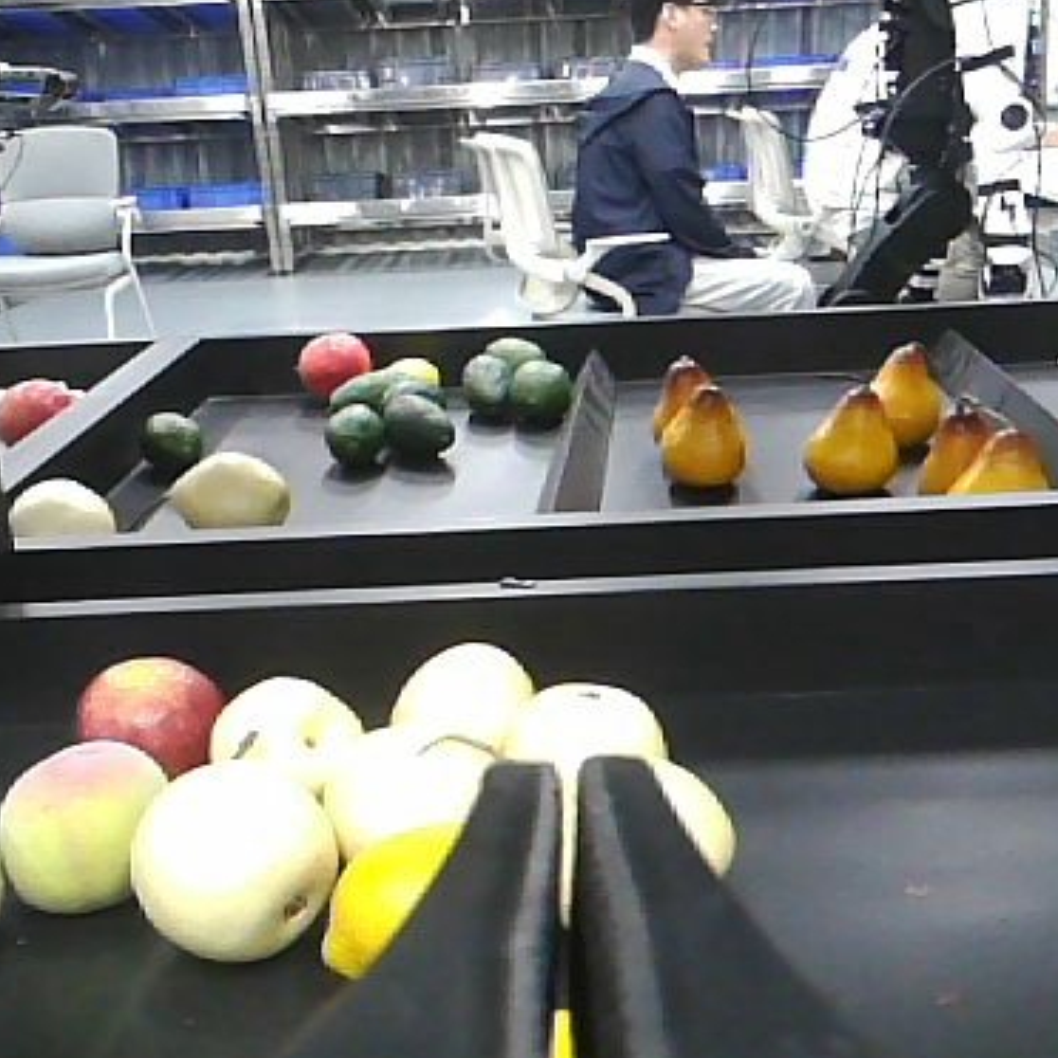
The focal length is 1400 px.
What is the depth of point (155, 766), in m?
0.680
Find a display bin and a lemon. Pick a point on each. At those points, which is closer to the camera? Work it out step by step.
Display bin: at (1033, 797), depth: about 71.1 cm
Lemon: at (376, 894), depth: about 56.4 cm
Comparison: 56.4 < 71.1
Closer to the camera: lemon
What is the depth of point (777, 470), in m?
1.256
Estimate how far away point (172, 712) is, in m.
0.726
